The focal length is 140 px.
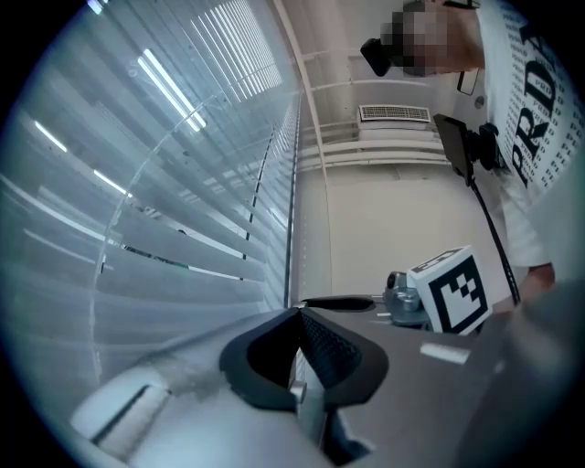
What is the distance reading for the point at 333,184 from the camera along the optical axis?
178.7 centimetres

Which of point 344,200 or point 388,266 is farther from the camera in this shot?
point 344,200

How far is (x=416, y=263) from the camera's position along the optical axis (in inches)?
47.22

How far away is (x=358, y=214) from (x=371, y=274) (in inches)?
27.86

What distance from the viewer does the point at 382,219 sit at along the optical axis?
57.63 inches

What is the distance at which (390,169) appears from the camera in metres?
1.720

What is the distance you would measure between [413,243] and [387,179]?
0.965 meters

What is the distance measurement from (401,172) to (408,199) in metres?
0.530

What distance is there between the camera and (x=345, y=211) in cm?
159.3

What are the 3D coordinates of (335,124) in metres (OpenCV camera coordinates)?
(0.537, -1.465, 1.503)

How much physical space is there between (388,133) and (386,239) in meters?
1.265

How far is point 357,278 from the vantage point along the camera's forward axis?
130.0 cm

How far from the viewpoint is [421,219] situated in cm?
134.4

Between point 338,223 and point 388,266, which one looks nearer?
point 388,266

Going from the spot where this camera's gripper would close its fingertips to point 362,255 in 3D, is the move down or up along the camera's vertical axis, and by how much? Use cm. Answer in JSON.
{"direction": "down", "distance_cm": 16.3}

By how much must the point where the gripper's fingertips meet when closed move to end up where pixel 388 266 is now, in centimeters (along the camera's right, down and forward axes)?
(97.4, 27.6, 116.0)

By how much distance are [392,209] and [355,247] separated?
28.09 inches

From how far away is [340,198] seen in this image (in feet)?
5.494

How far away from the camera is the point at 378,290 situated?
121.7cm

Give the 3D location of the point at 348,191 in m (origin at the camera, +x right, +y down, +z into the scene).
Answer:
(0.713, -0.574, 1.698)

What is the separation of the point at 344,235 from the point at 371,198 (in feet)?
2.106

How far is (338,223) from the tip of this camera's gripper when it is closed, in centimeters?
154.1

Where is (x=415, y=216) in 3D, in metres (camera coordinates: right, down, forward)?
(1.499, -0.236, 1.381)

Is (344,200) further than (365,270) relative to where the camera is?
Yes
